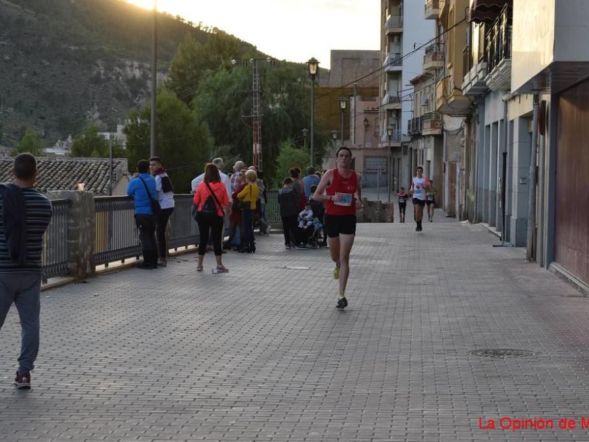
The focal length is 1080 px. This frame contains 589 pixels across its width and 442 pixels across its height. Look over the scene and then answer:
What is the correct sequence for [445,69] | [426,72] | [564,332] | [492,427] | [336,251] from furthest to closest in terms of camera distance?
[426,72] > [445,69] > [336,251] > [564,332] > [492,427]

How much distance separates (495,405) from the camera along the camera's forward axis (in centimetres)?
699

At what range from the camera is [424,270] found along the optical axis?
57.7 ft

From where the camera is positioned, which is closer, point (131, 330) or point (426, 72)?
point (131, 330)

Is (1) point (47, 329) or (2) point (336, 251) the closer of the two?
(1) point (47, 329)

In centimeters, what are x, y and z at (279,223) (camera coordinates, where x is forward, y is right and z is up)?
(3226, -46, -7)

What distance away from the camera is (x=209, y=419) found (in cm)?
665

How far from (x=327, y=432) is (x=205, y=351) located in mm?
3145

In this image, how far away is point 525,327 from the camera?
35.3 ft

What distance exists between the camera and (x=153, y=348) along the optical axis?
9.37 meters

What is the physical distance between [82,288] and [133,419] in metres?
7.80

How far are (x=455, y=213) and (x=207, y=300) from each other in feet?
113

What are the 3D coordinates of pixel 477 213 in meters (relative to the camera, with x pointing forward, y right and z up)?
(33.76, 5.76, 0.24)

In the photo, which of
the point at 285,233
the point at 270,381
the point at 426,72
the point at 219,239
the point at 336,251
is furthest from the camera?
the point at 426,72

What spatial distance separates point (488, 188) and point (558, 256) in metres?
15.1

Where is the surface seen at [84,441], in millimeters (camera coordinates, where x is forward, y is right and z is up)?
(6071, -1181, -1238)

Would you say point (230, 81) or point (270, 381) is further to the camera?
point (230, 81)

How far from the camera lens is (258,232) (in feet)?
90.9

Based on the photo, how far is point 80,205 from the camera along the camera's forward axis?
49.4 feet

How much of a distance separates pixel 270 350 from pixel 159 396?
209 centimetres

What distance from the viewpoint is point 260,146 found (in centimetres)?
7103

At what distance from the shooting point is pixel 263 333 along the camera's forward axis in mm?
10347

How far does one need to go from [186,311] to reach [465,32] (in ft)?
88.1
